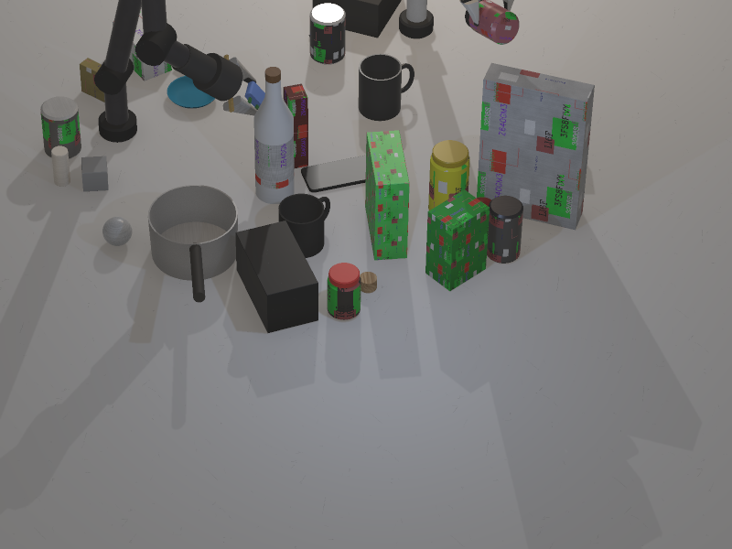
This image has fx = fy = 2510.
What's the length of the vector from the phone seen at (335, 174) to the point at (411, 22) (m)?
0.49 m.

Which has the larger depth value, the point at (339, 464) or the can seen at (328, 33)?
The can seen at (328, 33).

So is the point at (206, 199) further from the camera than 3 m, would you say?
Yep.

